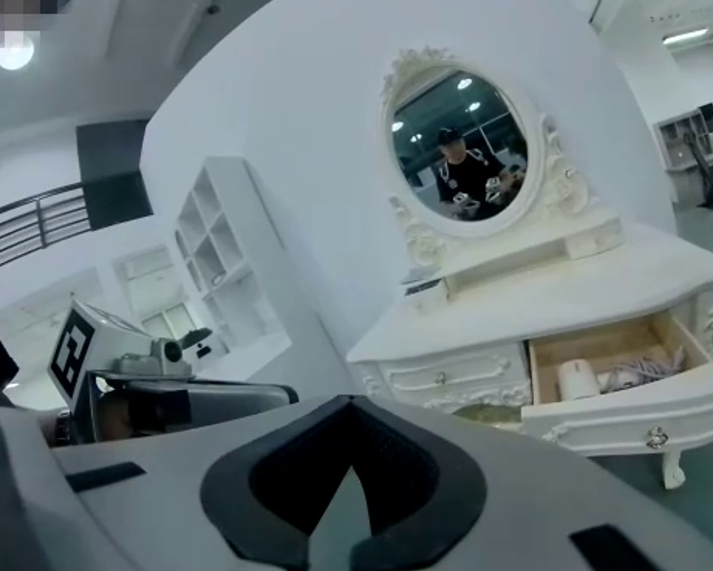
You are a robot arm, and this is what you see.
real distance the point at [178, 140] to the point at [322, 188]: 1784 mm.
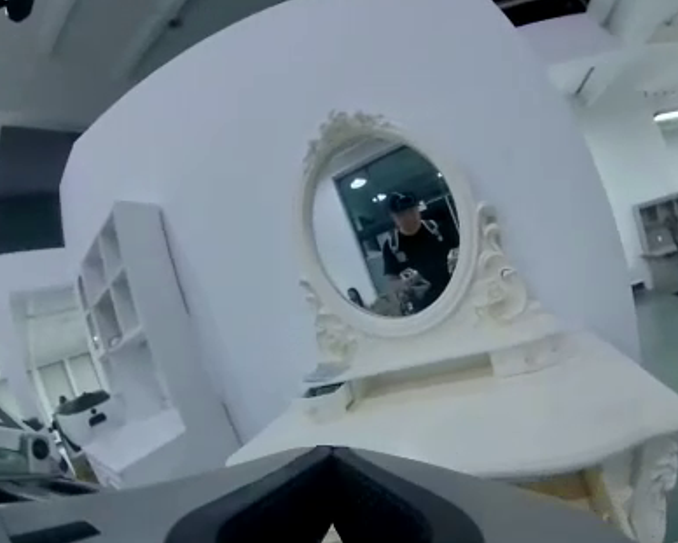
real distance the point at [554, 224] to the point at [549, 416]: 492 mm.
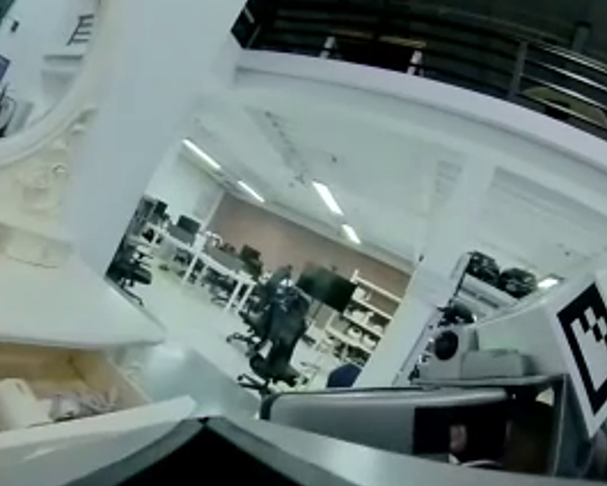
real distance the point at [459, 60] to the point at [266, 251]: 3964 mm.
